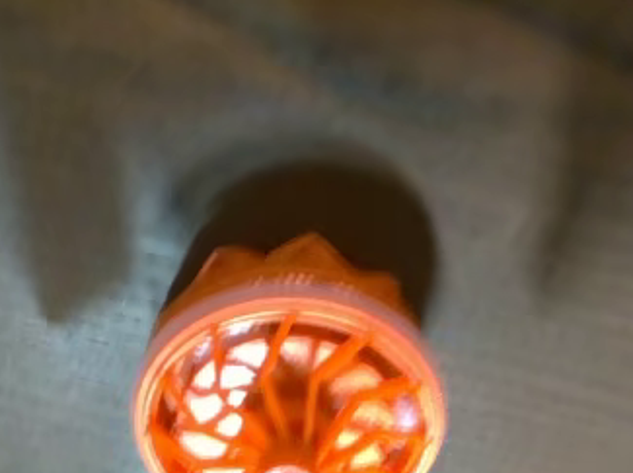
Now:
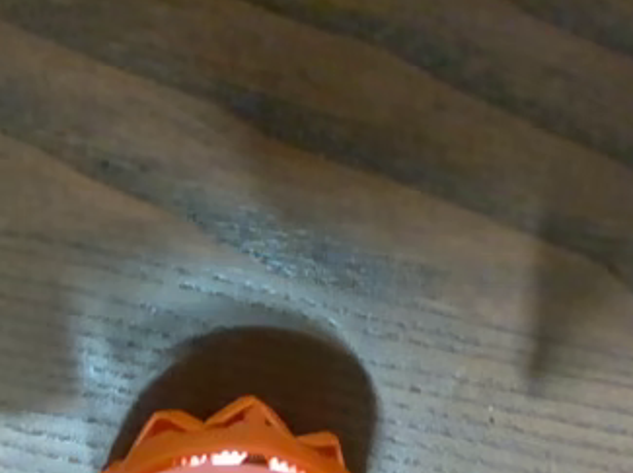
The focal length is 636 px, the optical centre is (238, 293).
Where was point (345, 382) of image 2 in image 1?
[407, 225]
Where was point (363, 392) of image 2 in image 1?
[424, 233]
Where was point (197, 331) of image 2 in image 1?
[258, 165]
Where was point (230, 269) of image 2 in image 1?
[295, 97]
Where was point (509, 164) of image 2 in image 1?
out of view
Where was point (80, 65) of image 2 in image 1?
out of view
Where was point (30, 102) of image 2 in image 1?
out of view
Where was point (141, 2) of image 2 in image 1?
out of view
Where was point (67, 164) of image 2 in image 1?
out of view
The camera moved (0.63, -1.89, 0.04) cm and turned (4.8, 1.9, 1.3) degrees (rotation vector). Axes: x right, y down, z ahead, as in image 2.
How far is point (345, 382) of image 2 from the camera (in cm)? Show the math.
Same point in image 1: (407, 225)
Lens distortion: small
With the camera's turn undone = (407, 225) rotated by (-4.8, -1.9, -1.3) degrees = (383, 275)
Shift in y = 275 − 382 = -107 px
Pixels from centre = 275 − 293 = -18 px
Depth = (focal length × move down − pixels from centre × move ahead) / shift = (636 × (-1.89) − (-18) × 0.04) / (-107) = (-1202.04 − (-0.72)) / (-107) = -1201.32 / (-107) = 11.2 cm
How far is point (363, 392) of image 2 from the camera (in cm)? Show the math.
Same point in image 1: (424, 233)
Lens distortion: small
With the camera's turn undone = (424, 233) rotated by (-4.8, -1.9, -1.3) degrees = (400, 283)
Shift in y = 283 − 392 = -109 px
Pixels from centre = 283 − 293 = -10 px
Depth = (focal length × move down − pixels from centre × move ahead) / shift = (636 × (-1.89) − (-10) × 0.04) / (-109) = (-1202.04 − (-0.4)) / (-109) = -1201.64 / (-109) = 11.0 cm
